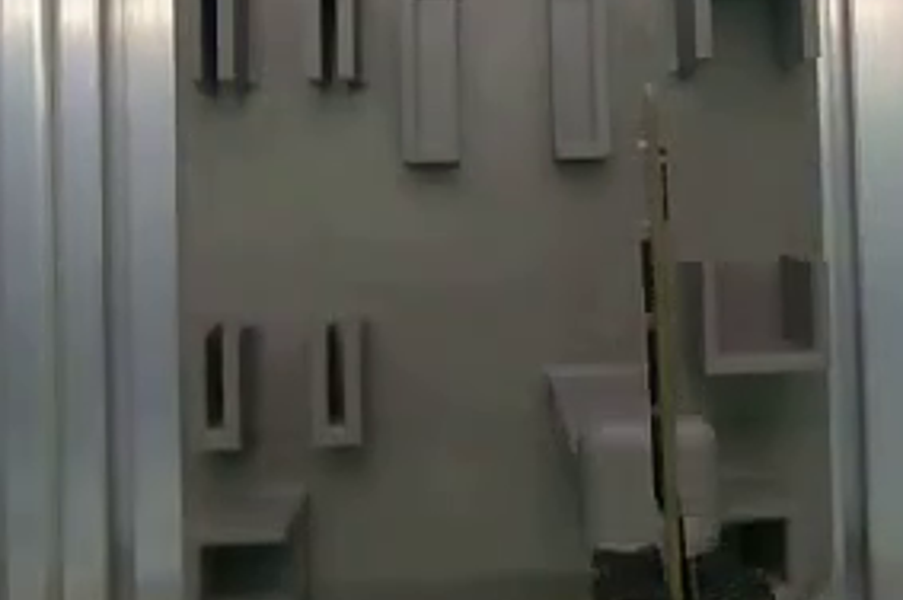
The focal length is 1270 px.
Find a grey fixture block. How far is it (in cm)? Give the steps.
Position in the image: (413, 228)
Endpoints: (179, 283), (820, 271)
Apparent span = √((820 - 179)² + (283 - 271)²) = 641 px
Real span ≈ 20.1 cm
Depth = focal length × real span / apparent span = 1270 × 20.1 / 641 = 39.8 cm
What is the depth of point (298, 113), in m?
0.40
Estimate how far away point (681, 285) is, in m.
0.40
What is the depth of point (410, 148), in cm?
39.6
